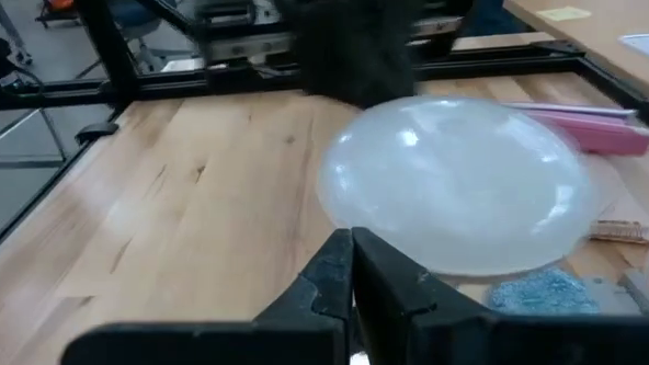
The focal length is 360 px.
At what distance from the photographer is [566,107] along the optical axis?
1.344 ft

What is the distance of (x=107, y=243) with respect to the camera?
0.34 metres

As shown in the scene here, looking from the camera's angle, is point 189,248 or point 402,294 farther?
point 189,248

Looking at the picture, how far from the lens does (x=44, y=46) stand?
3147 mm

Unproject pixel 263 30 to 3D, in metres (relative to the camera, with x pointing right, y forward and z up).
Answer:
(-0.034, 0.195, 0.084)

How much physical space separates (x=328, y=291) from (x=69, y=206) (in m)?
0.42

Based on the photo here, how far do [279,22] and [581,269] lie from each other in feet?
0.95

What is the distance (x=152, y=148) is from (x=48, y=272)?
0.20 metres

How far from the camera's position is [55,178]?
1.390 feet

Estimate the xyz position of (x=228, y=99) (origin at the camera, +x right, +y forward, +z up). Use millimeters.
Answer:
(-152, 563, 132)

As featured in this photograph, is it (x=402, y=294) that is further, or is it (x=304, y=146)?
(x=304, y=146)

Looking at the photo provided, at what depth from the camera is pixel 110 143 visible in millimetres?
481

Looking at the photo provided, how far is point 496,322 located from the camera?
0.04m

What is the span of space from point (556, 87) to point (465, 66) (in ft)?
0.42

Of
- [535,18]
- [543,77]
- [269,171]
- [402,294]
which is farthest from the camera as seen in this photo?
[535,18]

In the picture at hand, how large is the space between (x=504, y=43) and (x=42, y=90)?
0.81 meters

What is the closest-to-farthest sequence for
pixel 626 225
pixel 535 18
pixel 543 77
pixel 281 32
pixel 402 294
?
1. pixel 402 294
2. pixel 281 32
3. pixel 626 225
4. pixel 543 77
5. pixel 535 18

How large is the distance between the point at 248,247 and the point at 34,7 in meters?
4.36

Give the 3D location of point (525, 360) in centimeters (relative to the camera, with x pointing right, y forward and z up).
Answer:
(2.0, 3.5, -1.7)

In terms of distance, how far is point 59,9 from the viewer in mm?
3317

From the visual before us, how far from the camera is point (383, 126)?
6.28 inches

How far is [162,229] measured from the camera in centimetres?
34.6
